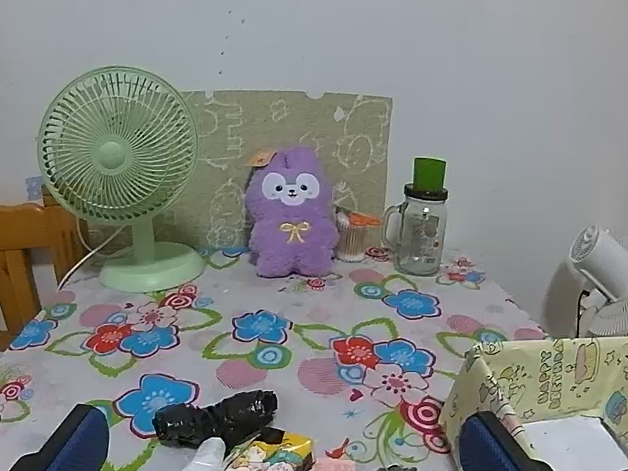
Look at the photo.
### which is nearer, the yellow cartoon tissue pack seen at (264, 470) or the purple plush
yellow cartoon tissue pack

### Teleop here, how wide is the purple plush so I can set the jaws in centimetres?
13.2

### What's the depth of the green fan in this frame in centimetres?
47.5

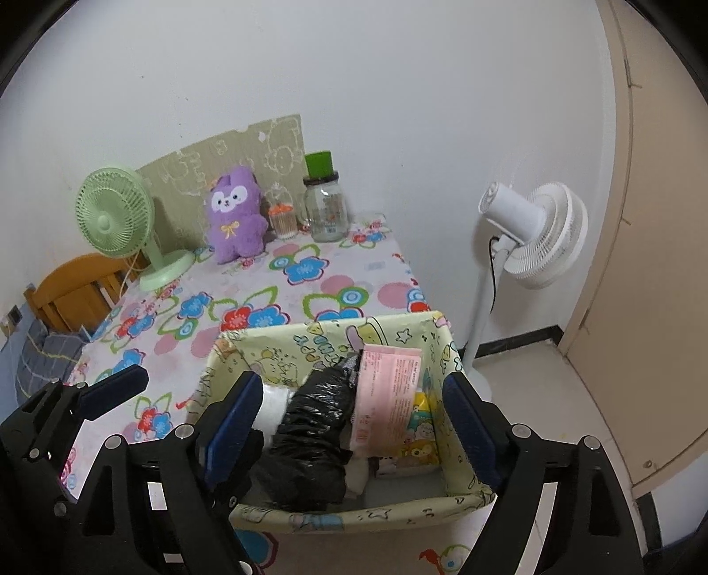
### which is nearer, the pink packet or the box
pink packet

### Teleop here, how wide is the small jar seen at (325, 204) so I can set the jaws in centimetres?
7.8

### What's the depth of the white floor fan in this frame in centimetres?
49.2

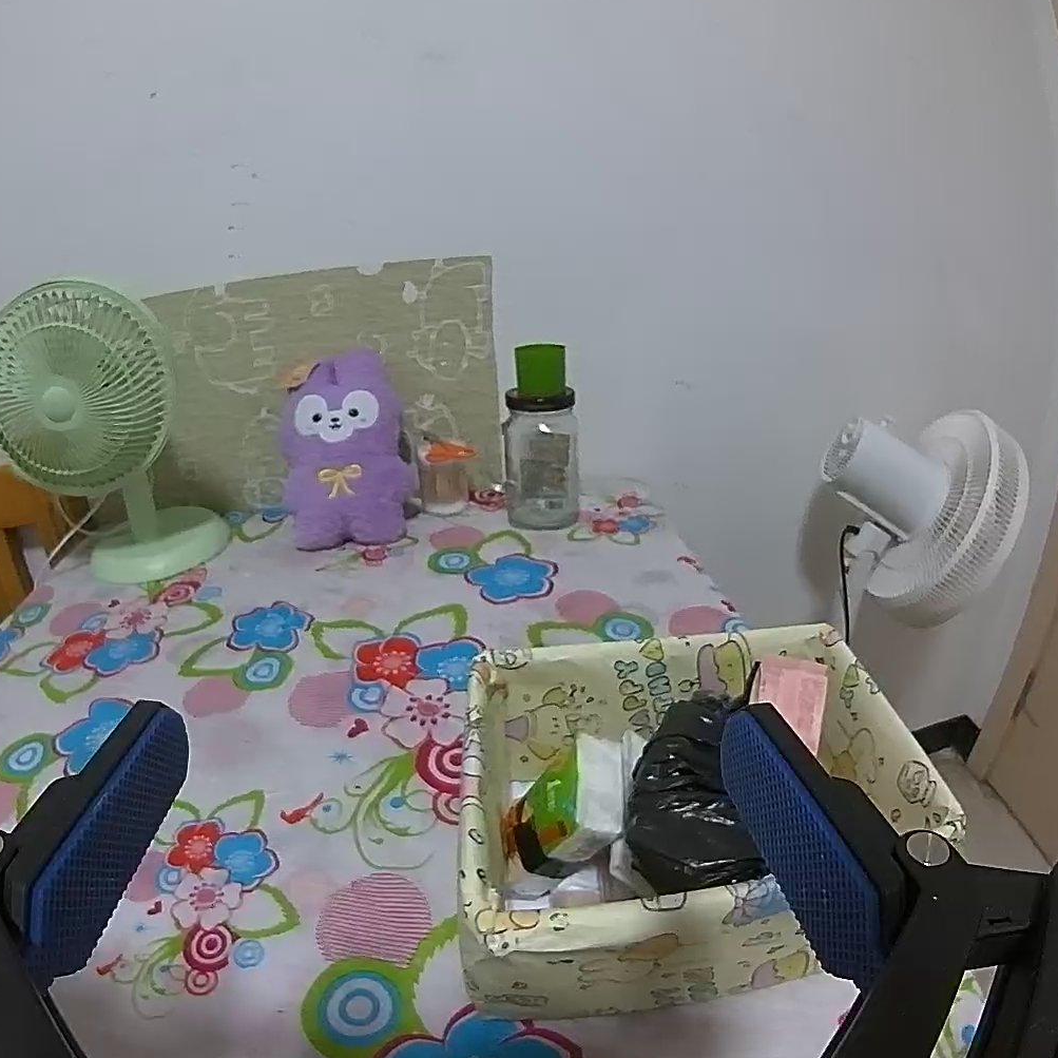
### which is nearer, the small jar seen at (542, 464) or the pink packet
pink packet

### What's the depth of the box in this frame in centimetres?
17.5

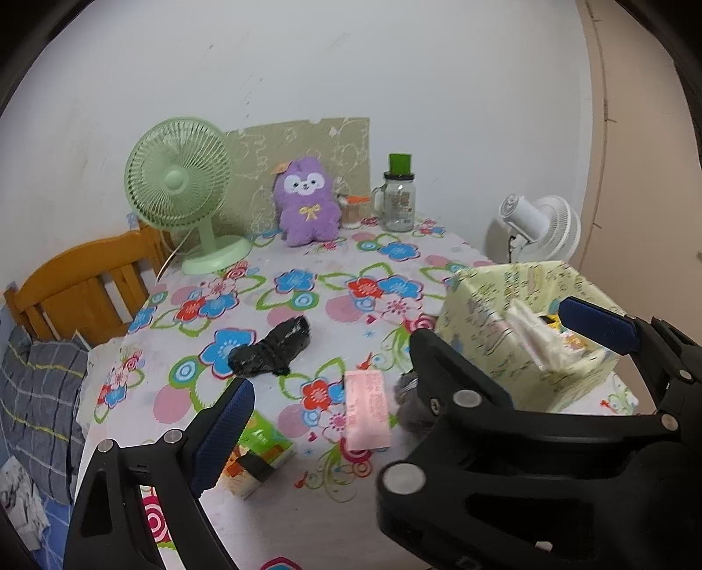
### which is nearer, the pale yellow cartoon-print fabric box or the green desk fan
pale yellow cartoon-print fabric box

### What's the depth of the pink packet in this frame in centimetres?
26.3

